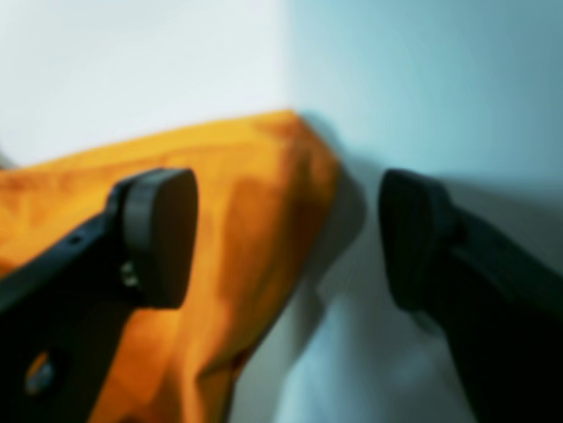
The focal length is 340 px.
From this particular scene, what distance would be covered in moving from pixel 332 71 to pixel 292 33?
1.20 inches

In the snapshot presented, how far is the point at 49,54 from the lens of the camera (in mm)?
247

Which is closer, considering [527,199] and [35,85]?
[527,199]

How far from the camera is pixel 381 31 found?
139mm

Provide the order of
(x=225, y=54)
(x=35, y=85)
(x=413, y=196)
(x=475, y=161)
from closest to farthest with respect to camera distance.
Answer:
(x=413, y=196)
(x=475, y=161)
(x=225, y=54)
(x=35, y=85)

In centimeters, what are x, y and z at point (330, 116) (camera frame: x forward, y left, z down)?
(14.4, -2.1, -4.1)

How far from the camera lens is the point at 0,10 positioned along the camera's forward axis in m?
0.293

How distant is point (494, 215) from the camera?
113mm

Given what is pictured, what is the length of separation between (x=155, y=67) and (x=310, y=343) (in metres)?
0.172

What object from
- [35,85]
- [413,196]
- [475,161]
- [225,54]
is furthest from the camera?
[35,85]

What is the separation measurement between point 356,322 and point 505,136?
0.085 metres

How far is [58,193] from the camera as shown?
208mm

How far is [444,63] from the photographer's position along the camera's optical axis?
126 millimetres

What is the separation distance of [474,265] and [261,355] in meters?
0.105

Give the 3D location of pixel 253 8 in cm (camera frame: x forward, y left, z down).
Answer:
(17.0, 1.4, -10.3)

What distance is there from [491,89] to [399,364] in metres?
0.103

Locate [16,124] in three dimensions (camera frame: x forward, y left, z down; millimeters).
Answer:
(254, 201, -66)

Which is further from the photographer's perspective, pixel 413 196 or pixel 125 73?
pixel 125 73

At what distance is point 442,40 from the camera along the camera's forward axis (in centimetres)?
12.8

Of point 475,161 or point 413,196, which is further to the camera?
point 475,161

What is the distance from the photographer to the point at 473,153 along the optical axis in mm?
118

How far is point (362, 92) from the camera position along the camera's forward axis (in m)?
0.139

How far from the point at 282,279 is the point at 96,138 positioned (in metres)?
0.154
